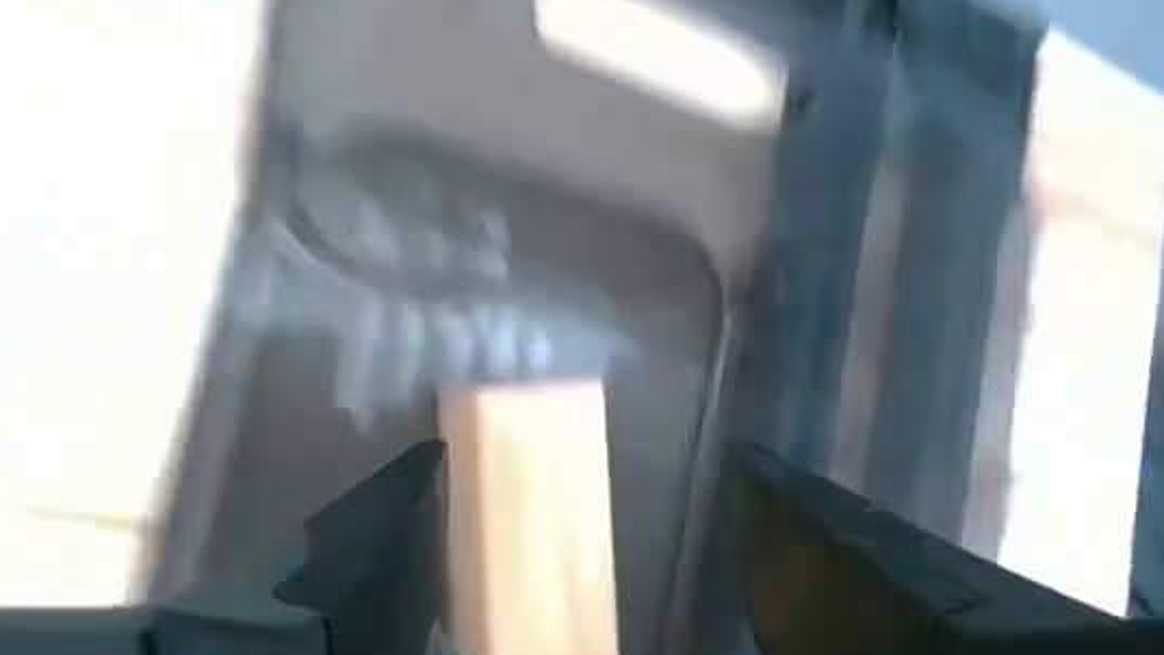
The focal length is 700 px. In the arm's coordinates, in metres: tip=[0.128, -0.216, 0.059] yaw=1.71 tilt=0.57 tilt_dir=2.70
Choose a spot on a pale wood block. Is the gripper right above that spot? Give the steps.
Pale wood block: pixel (534, 584)
Where the gripper would land: (518, 459)
Gap right in the image ~ 0.004 m
Gap up in the image ~ -0.025 m
Image right, in the arm's axes = (cos(yaw), sin(yaw)) = (cos(1.71), sin(1.71)) = (-0.139, 0.990)
Image up, in the arm's axes = (-sin(yaw), cos(yaw)) = (-0.990, -0.139)
Move = gap right * image right + gap up * image up = 0.004 * (-0.139, 0.990) + (-0.025) * (-0.990, -0.139) = (0.024, 0.007) m
Goal = tip + move = (0.128, -0.216) + (0.024, 0.007) = (0.152, -0.209) m
Distance to move = sqrt(0.024**2 + 0.007**2) = 0.025 m
Lined up (within 0.02 m)? 0.025 >= 0.02, so no
